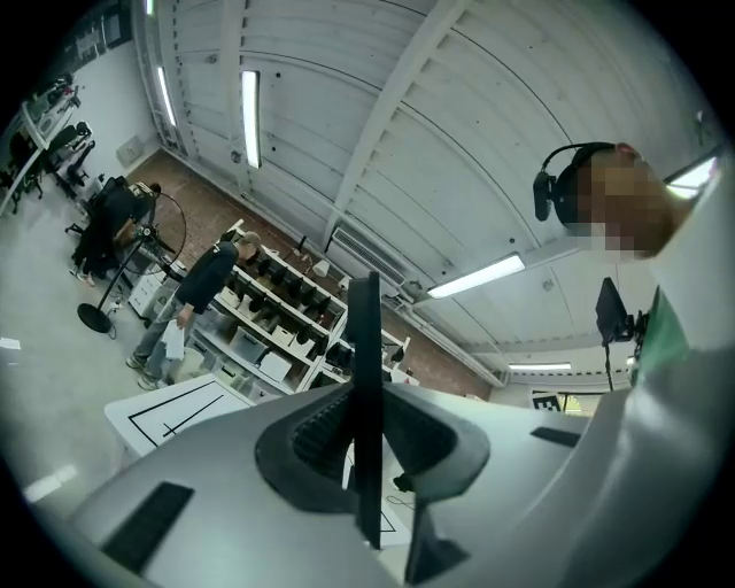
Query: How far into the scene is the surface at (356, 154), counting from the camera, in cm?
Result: 142.7 cm from the camera.
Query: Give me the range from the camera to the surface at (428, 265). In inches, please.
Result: Estimated at 100.6 in.
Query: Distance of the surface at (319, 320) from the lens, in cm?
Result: The depth is 239.5 cm.
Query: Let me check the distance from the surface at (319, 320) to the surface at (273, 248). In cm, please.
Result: Best guess: 169.1 cm.
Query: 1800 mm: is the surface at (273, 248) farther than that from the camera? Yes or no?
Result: Yes.
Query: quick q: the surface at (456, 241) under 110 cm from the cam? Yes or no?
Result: No.
